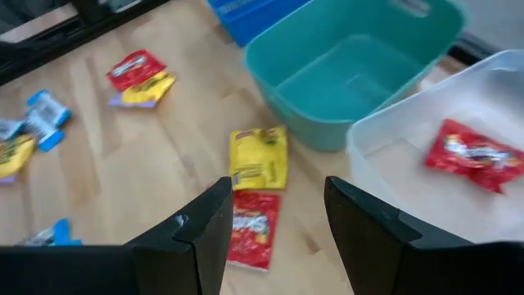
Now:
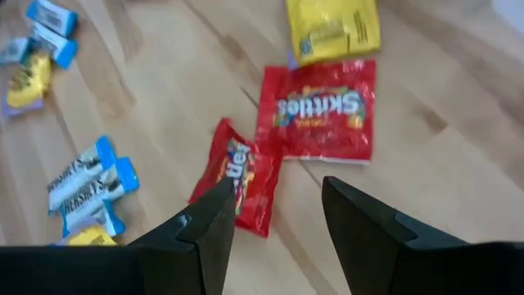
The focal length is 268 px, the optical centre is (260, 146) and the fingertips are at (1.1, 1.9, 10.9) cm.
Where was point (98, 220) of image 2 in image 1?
out of view
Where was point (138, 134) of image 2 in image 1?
[96, 221]
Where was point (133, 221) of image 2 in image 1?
out of view
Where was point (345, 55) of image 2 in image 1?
[261, 189]
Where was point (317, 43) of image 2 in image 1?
[243, 178]
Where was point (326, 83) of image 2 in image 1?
[247, 207]
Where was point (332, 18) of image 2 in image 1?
[256, 163]
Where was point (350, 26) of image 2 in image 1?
[266, 171]
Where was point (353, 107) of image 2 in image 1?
[261, 228]
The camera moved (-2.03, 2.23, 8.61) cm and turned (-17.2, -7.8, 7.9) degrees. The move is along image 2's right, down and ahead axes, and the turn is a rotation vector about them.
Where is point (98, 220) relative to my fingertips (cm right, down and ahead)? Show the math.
Same point in image 1: out of view, so can't triangulate
Depth by eye ≈ 22.7 cm
Right of the camera = (x - centre x) * depth / focal length = (98 - 260) * 22.7 / 268 = -13.7 cm
Down from the camera = (y - centre y) * depth / focal length = (220 - 146) * 22.7 / 268 = 6.3 cm
Offset = (right, down, depth) - fingertips = (-13.7, 6.3, 22.7) - (1.1, 1.9, 10.9) = (-14.8, 4.4, 11.8) cm
Is that point where the fingertips would close? no
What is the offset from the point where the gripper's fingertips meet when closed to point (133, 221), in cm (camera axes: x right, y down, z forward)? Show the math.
Same point in image 1: out of view, so can't triangulate
Depth by eye ≈ 23.2 cm
Right of the camera = (x - centre x) * depth / focal length = (133 - 260) * 23.2 / 268 = -11.0 cm
Down from the camera = (y - centre y) * depth / focal length = (221 - 146) * 23.2 / 268 = 6.5 cm
Offset = (right, down, depth) - fingertips = (-11.0, 6.5, 23.2) - (1.1, 1.9, 10.9) = (-12.1, 4.6, 12.3) cm
Is that point where the fingertips would close? no
